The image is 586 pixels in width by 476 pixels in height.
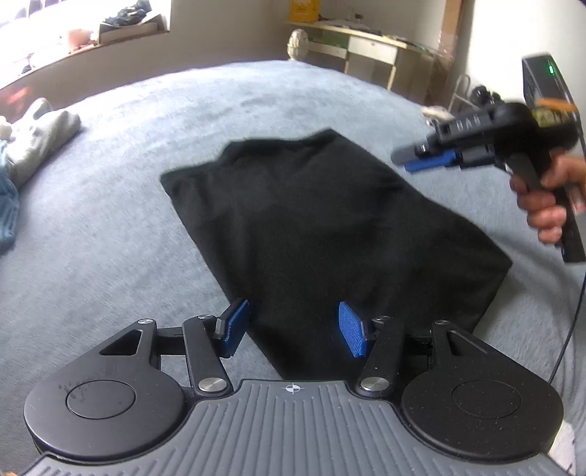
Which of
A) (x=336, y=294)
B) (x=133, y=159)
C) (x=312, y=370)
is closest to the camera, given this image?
(x=312, y=370)

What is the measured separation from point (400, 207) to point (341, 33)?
4.346 ft

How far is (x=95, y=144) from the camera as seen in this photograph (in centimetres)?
30.0

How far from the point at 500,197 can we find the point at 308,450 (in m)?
0.413

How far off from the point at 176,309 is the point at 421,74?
1597 mm

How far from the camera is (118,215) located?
0.676 feet

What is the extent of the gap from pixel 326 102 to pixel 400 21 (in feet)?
4.398

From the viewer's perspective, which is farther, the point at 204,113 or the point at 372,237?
the point at 204,113

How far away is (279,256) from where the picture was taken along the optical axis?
18.4cm

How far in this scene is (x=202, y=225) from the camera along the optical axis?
19.8 cm

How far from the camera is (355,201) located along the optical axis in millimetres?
234

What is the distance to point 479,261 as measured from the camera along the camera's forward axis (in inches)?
8.00

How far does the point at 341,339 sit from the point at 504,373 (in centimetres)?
10.4

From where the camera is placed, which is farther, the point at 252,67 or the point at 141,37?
the point at 141,37

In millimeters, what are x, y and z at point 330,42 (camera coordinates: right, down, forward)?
(193, -1021, 1154)

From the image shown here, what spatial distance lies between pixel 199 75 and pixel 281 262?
24.96 inches

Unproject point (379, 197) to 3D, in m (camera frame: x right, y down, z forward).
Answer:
(0.078, -0.040, 0.242)

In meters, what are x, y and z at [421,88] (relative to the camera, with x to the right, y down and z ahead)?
(0.701, -0.834, 1.238)

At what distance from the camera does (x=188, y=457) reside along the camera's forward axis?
3.5 centimetres

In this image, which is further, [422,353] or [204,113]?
[204,113]

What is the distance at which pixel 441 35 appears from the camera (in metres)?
1.013

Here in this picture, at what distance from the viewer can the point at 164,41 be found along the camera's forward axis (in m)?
0.954

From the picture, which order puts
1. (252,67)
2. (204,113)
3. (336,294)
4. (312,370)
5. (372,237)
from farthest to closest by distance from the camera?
(252,67) → (204,113) → (372,237) → (336,294) → (312,370)
